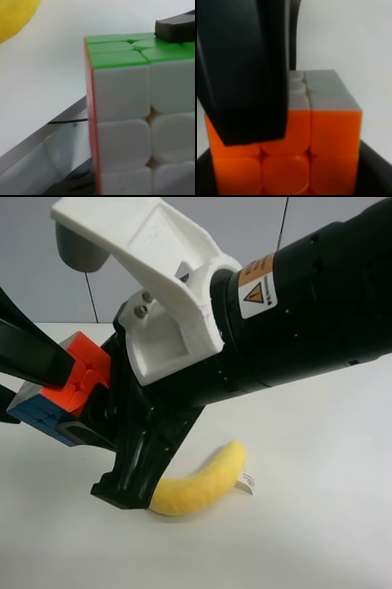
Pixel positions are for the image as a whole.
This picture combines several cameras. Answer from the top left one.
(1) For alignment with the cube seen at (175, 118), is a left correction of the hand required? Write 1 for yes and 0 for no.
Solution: 0
